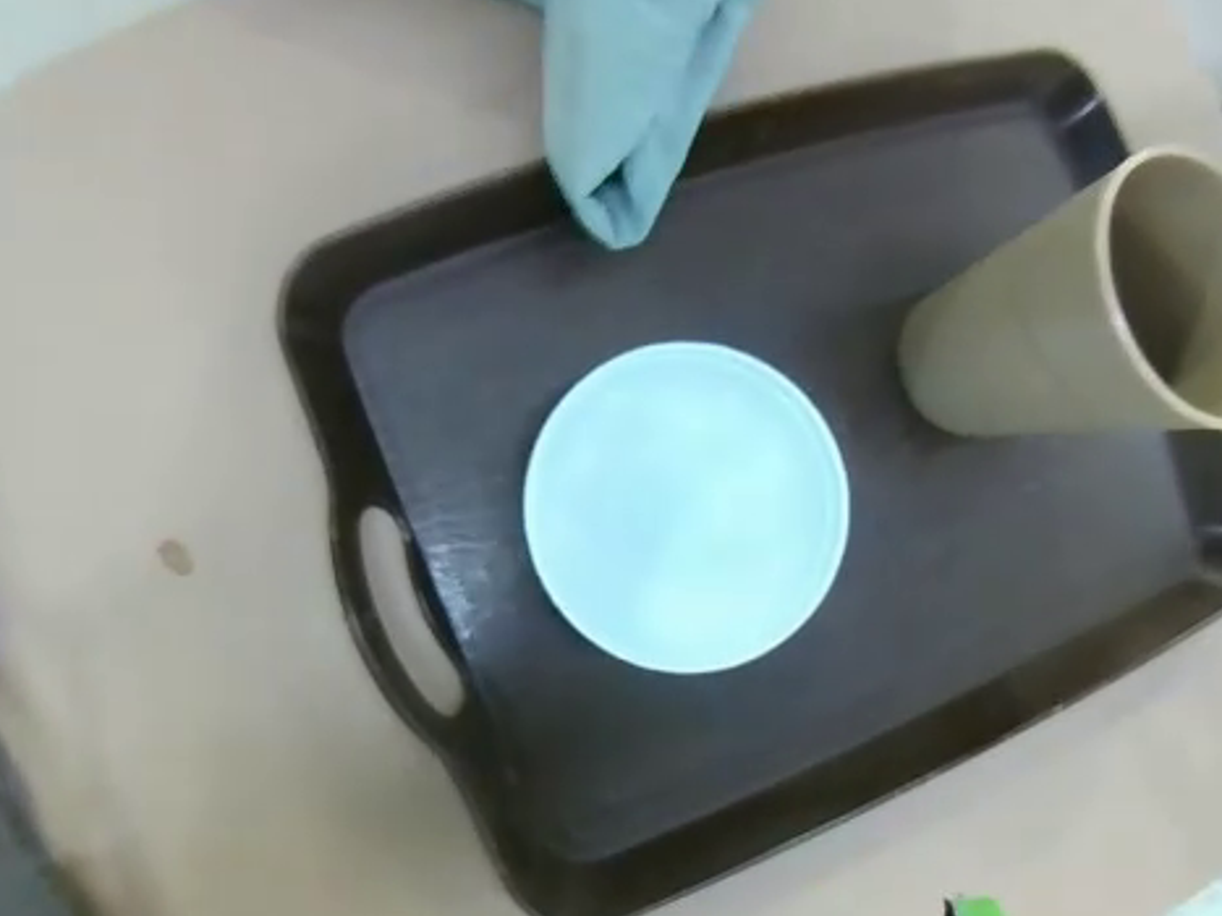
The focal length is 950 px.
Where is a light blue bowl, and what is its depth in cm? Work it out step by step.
Pixel: (686, 477)
Edge pixels: (685, 344), (685, 673)
Size in pixels = 673 - 344 = 329 px
True size: about 12.2 cm
Distance from the camera = focal length * true size / size in pixels = 950 * 12.2 / 329 = 35.2 cm
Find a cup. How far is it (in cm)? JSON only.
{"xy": [1129, 354], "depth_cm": 24.6}
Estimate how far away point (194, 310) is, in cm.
33.5
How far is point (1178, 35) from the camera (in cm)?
44.6
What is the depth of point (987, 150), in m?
0.417
